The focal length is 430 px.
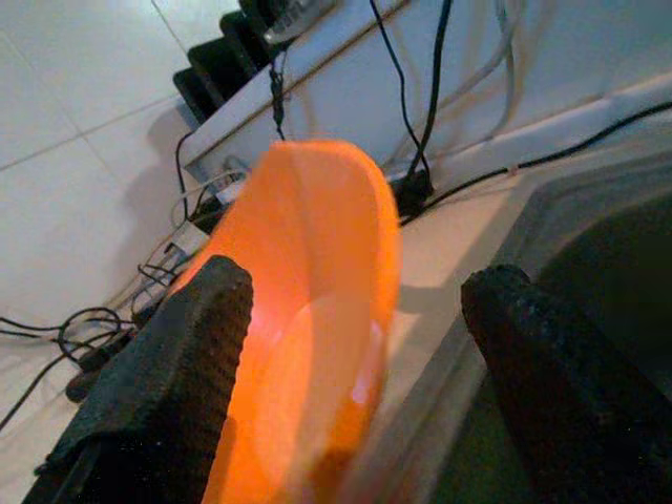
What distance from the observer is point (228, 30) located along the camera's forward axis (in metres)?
0.643

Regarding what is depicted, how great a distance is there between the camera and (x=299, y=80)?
523 millimetres

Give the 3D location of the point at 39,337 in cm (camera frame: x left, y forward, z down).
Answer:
(46.2, 65.3, 13.7)

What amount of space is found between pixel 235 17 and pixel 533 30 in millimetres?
461

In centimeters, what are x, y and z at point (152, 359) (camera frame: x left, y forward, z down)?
(2.8, 6.4, 1.7)

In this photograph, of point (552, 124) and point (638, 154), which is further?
point (552, 124)

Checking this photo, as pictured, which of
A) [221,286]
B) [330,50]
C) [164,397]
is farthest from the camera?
[330,50]

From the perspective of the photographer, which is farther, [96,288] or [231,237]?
[96,288]

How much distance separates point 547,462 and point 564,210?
29.3 cm

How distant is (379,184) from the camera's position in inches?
4.92

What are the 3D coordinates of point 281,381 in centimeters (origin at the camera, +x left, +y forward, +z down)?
(2.8, 21.7, 6.8)

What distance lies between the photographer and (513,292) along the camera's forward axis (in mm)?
84

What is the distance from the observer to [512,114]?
0.409 meters

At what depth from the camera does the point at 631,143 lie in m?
0.342

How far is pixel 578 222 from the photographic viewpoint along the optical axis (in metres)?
0.301

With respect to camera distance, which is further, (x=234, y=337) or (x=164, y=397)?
(x=234, y=337)

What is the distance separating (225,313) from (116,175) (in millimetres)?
773

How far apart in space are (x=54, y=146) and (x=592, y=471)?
83.3 centimetres

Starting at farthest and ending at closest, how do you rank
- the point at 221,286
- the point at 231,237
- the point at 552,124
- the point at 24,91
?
the point at 24,91, the point at 552,124, the point at 231,237, the point at 221,286

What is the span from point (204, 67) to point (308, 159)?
1.987 feet

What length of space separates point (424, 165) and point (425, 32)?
13.5 centimetres

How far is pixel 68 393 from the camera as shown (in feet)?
1.847

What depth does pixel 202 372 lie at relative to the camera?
2.73 inches
